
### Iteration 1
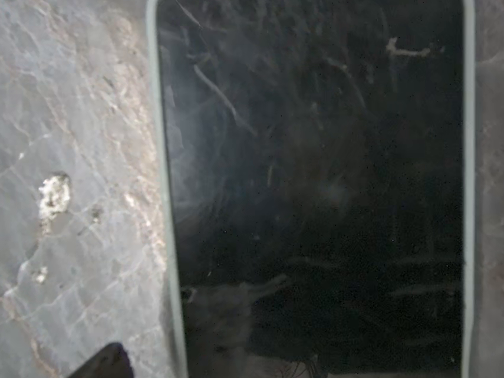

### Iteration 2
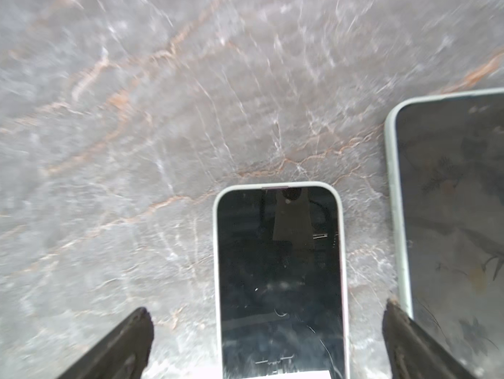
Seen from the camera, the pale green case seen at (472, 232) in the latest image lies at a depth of 127 mm.
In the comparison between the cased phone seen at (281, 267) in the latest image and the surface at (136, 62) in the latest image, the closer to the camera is the cased phone seen at (281, 267) in the latest image.

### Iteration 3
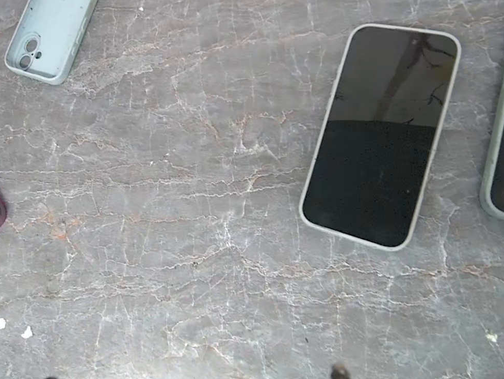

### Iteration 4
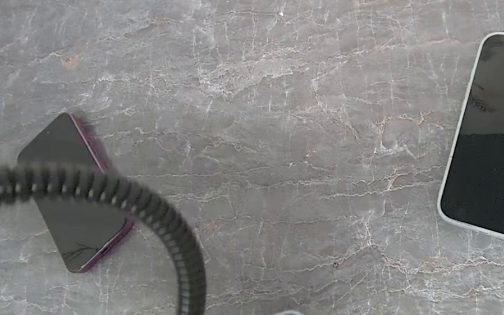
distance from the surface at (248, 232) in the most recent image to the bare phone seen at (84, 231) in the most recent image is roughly 160 mm
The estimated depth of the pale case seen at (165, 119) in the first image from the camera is 98 mm.
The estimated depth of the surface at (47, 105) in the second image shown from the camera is 174 mm.
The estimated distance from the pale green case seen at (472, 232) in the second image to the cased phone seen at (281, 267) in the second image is 105 mm.
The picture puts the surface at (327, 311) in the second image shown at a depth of 138 mm.
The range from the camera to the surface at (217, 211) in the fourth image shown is 352 mm.
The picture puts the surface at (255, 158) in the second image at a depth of 154 mm.
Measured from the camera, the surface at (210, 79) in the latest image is 403 mm away.
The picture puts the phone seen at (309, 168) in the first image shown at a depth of 95 mm.
